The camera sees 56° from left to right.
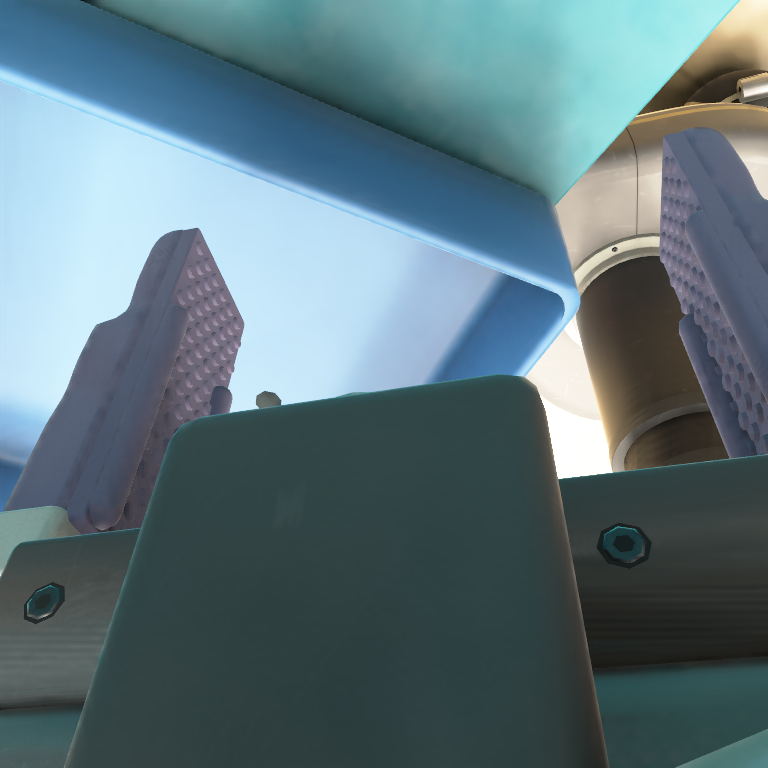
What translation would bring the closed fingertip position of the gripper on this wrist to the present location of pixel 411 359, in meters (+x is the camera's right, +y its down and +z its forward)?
(0.002, 0.021, 0.150)

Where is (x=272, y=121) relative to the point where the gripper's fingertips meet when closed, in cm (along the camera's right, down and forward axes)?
(-4.2, -4.4, 5.2)

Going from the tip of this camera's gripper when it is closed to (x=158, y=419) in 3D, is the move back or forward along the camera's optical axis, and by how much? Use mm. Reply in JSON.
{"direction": "back", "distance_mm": 30}

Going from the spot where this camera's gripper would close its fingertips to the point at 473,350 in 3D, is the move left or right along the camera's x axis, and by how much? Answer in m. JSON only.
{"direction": "right", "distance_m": 0.025}

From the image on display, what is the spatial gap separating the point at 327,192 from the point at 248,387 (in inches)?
5.63

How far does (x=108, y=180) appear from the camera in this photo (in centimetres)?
24.9

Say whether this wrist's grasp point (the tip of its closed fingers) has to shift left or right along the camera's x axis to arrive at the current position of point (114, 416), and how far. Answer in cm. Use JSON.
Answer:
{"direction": "left", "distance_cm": 5.3}

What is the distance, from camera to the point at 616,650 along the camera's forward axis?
0.199 ft

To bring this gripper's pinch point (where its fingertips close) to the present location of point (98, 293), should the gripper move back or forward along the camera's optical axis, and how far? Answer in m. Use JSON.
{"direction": "forward", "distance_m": 0.129}

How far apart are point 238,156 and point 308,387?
14.4cm

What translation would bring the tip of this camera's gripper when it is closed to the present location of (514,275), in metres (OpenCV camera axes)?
(0.029, -0.001, 0.057)

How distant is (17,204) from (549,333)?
191 mm

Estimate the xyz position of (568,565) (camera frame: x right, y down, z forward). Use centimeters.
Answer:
(1.2, 1.1, 4.5)

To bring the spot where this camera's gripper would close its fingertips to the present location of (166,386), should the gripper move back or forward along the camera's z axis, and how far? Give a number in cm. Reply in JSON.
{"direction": "back", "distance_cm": 2.5}

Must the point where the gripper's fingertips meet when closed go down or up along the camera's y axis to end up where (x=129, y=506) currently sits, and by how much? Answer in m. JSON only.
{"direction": "down", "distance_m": 0.050}

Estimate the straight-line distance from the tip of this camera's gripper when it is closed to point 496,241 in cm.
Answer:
6.4

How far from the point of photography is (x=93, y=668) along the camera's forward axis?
71 millimetres

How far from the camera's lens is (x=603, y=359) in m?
0.816

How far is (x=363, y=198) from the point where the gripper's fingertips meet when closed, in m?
0.051

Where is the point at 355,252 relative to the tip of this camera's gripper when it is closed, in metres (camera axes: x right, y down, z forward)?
(-0.020, -0.018, 0.113)
